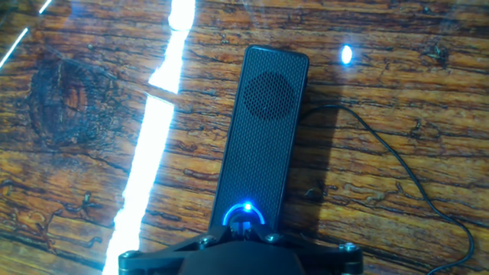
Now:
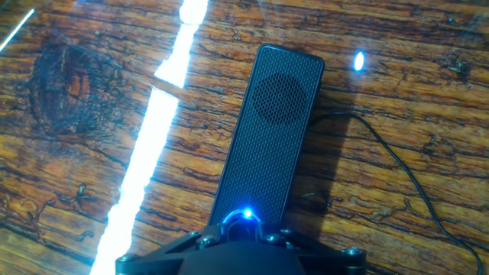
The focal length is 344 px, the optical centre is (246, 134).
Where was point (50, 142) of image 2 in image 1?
[52, 154]
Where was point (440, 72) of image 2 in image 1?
[420, 60]
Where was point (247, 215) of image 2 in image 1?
[247, 209]
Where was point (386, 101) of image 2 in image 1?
[372, 91]
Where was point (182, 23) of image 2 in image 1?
[173, 30]
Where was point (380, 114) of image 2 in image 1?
[366, 104]
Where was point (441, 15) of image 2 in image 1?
[417, 5]
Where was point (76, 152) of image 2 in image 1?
[79, 162]
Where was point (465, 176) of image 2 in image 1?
[452, 156]
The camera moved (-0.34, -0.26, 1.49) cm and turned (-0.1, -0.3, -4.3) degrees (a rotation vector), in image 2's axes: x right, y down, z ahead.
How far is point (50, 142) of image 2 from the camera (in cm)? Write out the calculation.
Same point in image 1: (52, 154)
Lens distortion: small
Without the rotation = (52, 154) rotated by (0.1, 0.3, 4.3) degrees = (53, 139)
Parallax in x = 53 - 50 = 3 px, too small to triangulate
Depth by eye ≈ 38.9 cm
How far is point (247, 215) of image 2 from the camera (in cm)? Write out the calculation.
Same point in image 1: (247, 209)
Lens distortion: small
Without the rotation = (247, 209) rotated by (0.1, 0.3, 4.3) degrees = (243, 208)
Parallax in y = 208 - 215 = -7 px, too small to triangulate
Depth by eye ≈ 27.8 cm
